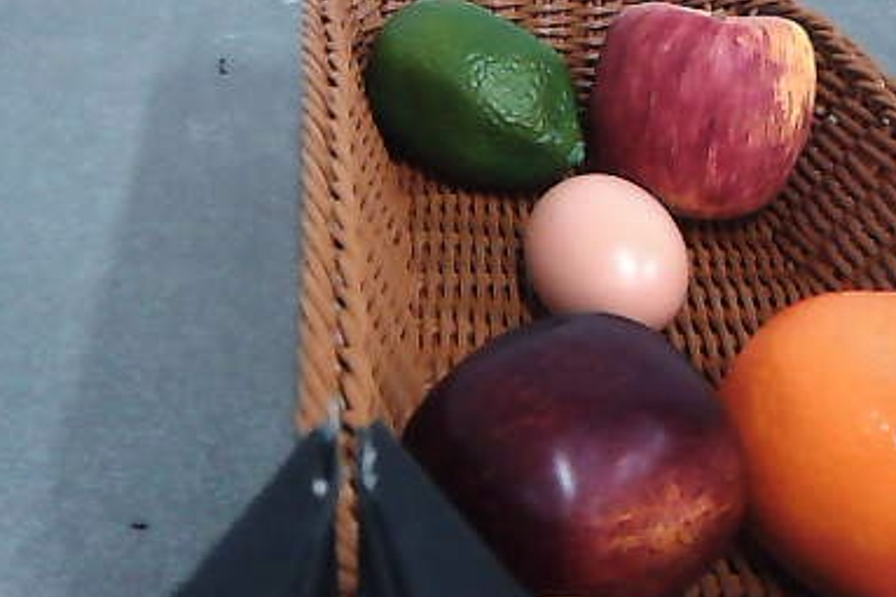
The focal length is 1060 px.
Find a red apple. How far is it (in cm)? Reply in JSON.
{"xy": [698, 104], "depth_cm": 33.0}
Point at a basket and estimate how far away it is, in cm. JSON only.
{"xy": [885, 204], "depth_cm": 33.0}
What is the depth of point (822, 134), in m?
0.368
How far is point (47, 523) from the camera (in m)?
0.254
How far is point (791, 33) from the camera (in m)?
0.341
